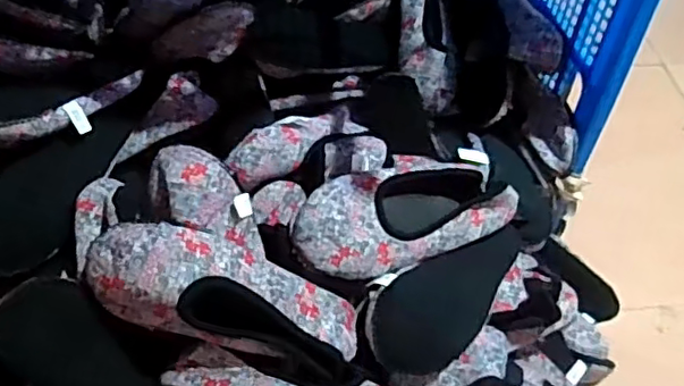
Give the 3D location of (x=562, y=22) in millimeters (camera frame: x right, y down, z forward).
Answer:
(286, -222, 876)

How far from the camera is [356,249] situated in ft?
2.147

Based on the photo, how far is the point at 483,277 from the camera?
2.303 ft

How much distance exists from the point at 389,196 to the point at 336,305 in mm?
122

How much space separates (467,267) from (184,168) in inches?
12.10

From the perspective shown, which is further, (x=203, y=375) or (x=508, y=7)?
(x=508, y=7)

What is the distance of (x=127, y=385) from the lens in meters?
0.610

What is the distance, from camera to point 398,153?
80.4 centimetres

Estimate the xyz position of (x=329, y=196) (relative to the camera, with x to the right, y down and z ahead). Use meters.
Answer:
(-0.012, 0.004, 0.658)

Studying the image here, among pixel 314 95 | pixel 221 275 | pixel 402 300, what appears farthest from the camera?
pixel 314 95

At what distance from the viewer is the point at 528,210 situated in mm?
833

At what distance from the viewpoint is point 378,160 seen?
72.7cm

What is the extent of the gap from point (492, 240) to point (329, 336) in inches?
9.12

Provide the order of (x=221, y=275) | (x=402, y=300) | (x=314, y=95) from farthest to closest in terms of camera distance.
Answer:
(x=314, y=95)
(x=402, y=300)
(x=221, y=275)

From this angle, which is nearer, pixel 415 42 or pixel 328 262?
pixel 328 262

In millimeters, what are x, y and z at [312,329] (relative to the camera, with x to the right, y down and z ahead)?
(-27, 124, 610)

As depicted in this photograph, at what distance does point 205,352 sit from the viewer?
62.3 centimetres

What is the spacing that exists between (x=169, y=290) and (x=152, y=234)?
50 mm

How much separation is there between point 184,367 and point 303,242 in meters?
0.161

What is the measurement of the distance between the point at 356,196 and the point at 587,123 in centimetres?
36.2

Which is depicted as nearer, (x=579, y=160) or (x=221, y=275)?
(x=221, y=275)

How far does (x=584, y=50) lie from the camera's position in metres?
0.842

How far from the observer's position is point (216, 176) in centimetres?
61.8
